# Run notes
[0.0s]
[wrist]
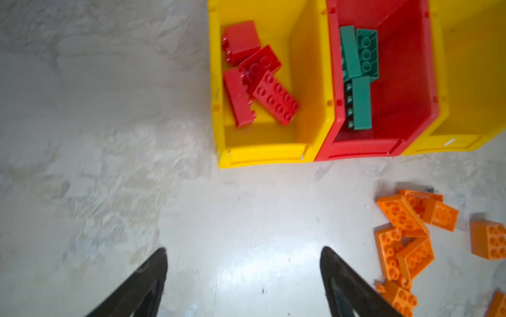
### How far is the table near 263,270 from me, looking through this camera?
~24.3 centimetres.

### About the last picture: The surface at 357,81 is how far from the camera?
~23.2 centimetres.

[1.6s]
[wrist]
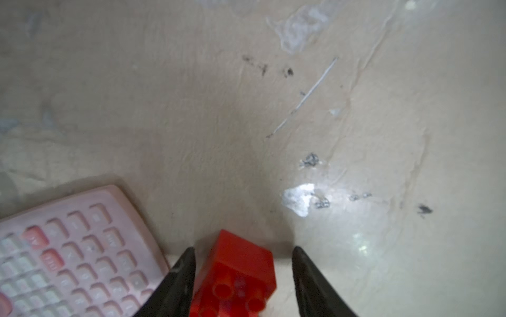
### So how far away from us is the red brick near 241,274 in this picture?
~7.8 centimetres.

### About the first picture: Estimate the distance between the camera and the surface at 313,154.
~21.2 centimetres.

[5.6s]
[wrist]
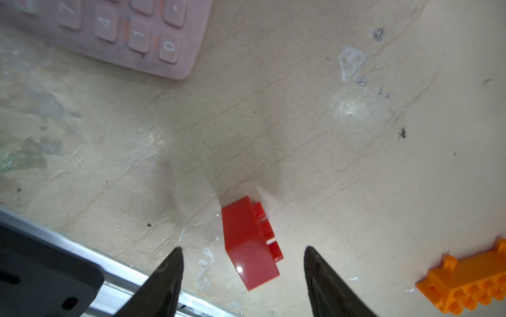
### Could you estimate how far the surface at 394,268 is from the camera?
~16.3 centimetres.

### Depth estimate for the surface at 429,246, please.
~16.3 centimetres.

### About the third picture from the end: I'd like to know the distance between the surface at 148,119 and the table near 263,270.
~24.4 centimetres.

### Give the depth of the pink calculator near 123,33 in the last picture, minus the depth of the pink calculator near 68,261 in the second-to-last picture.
-2.1 centimetres.

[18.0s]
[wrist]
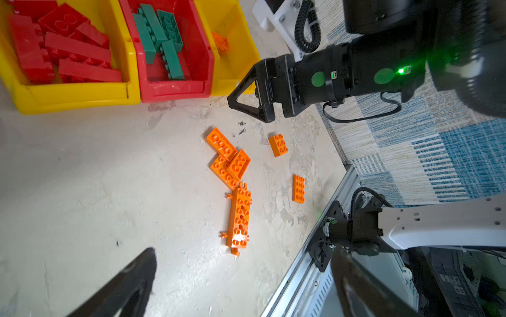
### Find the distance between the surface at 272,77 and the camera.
~20.9 centimetres.

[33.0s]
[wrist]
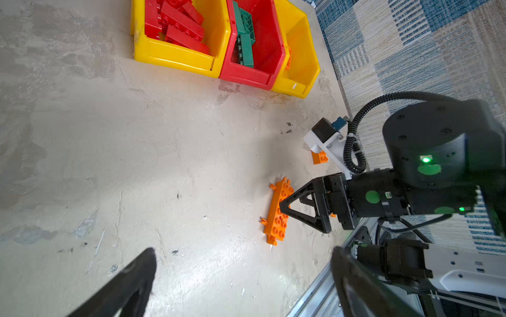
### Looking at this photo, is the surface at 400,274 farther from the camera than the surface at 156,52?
Yes.

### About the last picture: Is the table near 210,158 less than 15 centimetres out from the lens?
No.

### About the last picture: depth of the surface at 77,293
~17.1 centimetres.

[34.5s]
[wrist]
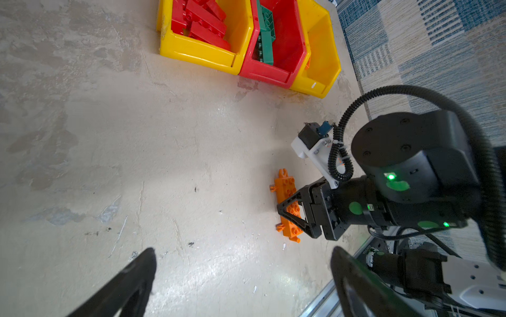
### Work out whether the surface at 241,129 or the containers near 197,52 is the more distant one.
The surface at 241,129.

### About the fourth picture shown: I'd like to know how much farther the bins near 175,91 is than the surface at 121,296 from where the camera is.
~22.9 centimetres.

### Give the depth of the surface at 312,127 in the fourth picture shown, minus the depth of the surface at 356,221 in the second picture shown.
49.5 centimetres.

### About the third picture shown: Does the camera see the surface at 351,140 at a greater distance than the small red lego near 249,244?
Yes.

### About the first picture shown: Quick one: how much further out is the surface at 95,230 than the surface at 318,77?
~3.6 centimetres.

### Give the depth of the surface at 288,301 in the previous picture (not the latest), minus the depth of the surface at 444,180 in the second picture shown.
23.1 centimetres.

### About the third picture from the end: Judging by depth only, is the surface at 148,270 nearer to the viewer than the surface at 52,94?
Yes.

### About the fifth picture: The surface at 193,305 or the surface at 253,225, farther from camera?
The surface at 253,225.

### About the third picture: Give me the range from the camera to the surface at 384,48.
~10.1 centimetres.

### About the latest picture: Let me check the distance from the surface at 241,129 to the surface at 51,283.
~27.2 centimetres.

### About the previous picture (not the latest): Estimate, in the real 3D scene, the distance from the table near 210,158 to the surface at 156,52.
~15.4 centimetres.

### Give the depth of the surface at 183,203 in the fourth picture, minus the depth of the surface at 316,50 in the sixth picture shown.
-13.7 centimetres.

